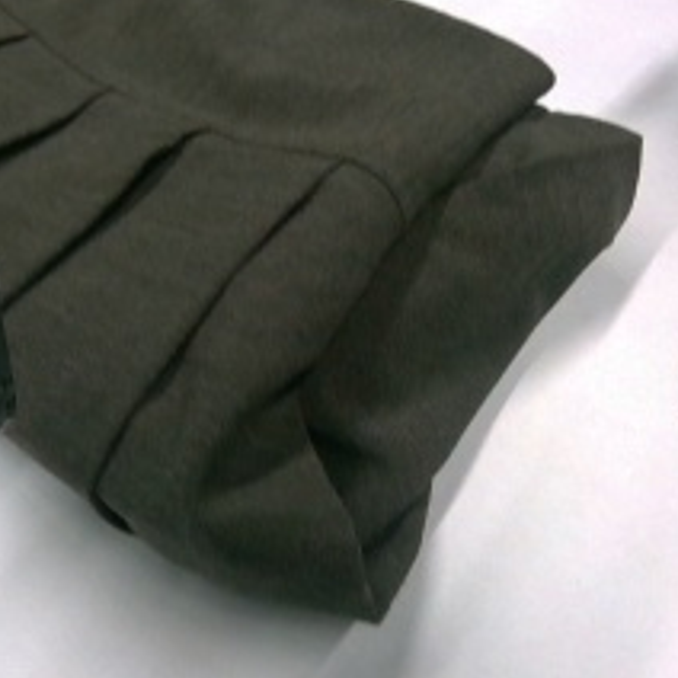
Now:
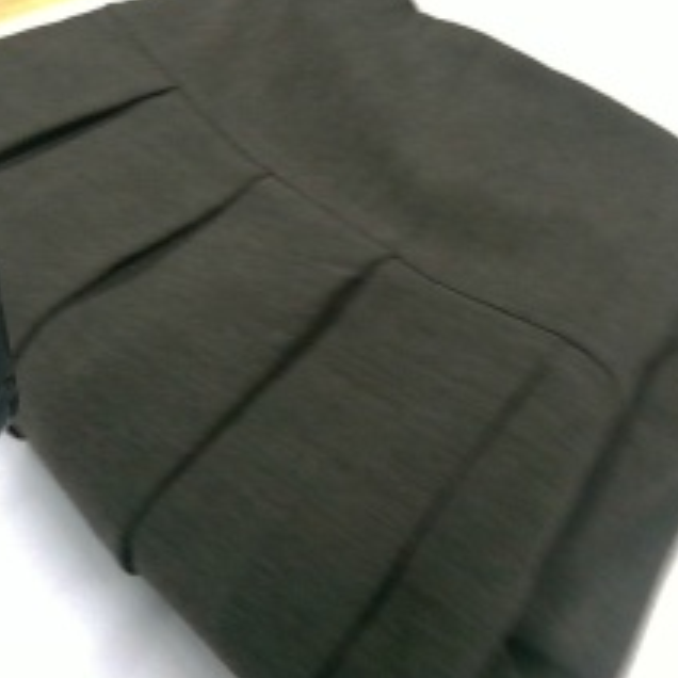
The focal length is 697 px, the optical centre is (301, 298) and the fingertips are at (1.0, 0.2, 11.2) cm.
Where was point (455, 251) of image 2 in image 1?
[270, 124]
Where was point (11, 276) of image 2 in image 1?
out of view
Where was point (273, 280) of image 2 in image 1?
[100, 160]
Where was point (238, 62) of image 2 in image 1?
[92, 13]
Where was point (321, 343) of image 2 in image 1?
[141, 202]
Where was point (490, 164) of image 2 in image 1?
[313, 63]
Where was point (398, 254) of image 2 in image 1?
[212, 127]
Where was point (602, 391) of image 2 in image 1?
[376, 197]
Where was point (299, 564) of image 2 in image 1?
[98, 359]
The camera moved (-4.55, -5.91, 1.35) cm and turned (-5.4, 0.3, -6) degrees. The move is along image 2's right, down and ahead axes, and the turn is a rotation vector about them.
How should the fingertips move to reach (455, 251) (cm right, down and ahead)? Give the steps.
In image 1: (270, 124)
Lens distortion: small
Without the rotation = (270, 124) rotated by (5.4, -0.3, 6) degrees = (288, 50)
Parallax in y = 50 - 251 = -201 px
Pixels from centre = 50 - 298 = -248 px
Depth = (focal length · move down - pixels from centre · move ahead) / parallax = (697 · (-5.91) - (-248) · 1.35) / (-201) = (-4119.27 - (-334.8)) / (-201) = -3784.47 / (-201) = 18.8 cm
Right of the camera = (x - centre x) · depth / focal length = (455 - 301) · 18.8 / 697 = 4.2 cm
Down from the camera = (y - centre y) · depth / focal length = (251 - 298) · 18.8 / 697 = -1.3 cm
From the fingertips = (right, down, depth) - fingertips = (4.2, -1.3, 18.8) - (1.0, 0.2, 11.2) = (3.2, -1.5, 7.6) cm
Between the fingers? no
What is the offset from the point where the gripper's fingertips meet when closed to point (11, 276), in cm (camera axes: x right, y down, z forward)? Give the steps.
In image 1: out of view, so can't triangulate
Depth by eye ≈ 17.7 cm
Right of the camera = (x - centre x) · depth / focal length = (11 - 301) · 17.7 / 697 = -7.4 cm
Down from the camera = (y - centre y) · depth / focal length = (276 - 298) · 17.7 / 697 = -0.6 cm
From the fingertips = (right, down, depth) - fingertips = (-7.4, -0.6, 17.7) - (1.0, 0.2, 11.2) = (-8.4, -0.8, 6.5) cm
Between the fingers? no
